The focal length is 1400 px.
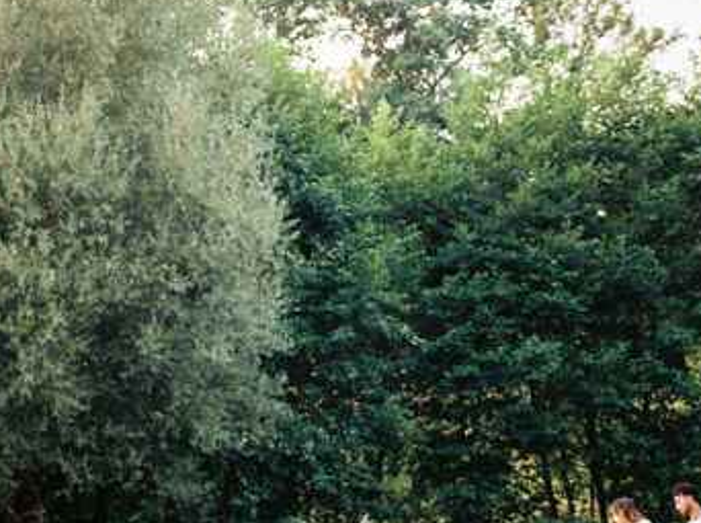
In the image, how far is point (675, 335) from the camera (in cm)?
2639

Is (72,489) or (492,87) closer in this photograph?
(72,489)

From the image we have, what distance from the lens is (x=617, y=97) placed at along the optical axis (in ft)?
95.0

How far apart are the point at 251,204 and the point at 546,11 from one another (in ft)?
68.9

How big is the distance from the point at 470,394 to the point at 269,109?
6.56 metres

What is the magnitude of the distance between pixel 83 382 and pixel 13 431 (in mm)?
1158

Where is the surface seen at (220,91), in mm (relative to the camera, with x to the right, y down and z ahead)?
(-2106, -2754, 22427)

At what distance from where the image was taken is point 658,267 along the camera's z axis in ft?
88.3

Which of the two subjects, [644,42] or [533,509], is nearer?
[533,509]

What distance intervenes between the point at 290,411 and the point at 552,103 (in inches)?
383

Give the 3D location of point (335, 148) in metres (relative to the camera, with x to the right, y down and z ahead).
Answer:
(-0.30, -2.18, 26.94)

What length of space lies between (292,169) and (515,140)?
200 inches

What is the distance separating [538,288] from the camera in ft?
89.3

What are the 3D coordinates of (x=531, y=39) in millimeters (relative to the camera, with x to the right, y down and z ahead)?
(5100, -6260, 39657)

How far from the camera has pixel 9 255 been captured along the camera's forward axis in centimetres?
1813

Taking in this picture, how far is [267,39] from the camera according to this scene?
2891 cm

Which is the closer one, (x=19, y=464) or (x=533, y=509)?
(x=19, y=464)

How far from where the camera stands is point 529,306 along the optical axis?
26.7 meters

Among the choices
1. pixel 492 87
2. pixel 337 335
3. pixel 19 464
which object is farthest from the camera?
pixel 492 87

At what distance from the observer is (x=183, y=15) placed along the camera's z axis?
21.9m

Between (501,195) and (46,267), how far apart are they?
40.0 feet

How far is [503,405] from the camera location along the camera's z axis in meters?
26.5

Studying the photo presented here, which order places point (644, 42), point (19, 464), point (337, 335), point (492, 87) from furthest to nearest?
point (644, 42)
point (492, 87)
point (337, 335)
point (19, 464)
